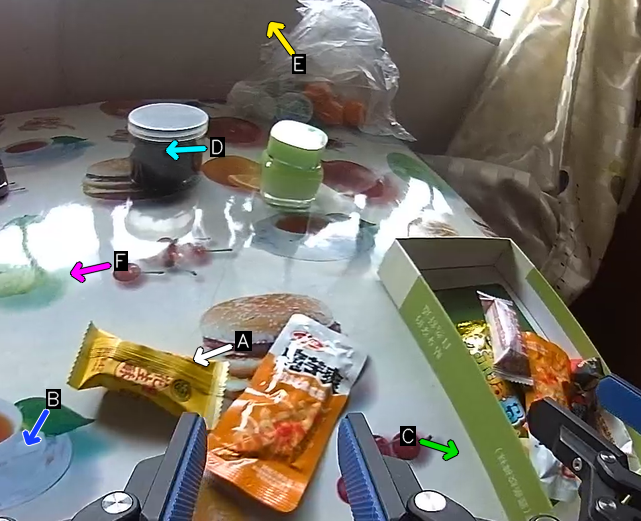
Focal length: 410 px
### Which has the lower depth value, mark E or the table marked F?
the table marked F

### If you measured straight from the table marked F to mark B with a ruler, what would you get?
12.2 centimeters

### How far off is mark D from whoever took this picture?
31.6 centimeters

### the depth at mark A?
20.1 centimeters

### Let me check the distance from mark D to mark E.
34.0 centimeters

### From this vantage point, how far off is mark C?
21.5 centimeters

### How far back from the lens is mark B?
14.7 centimeters

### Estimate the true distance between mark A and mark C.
16.1 centimeters

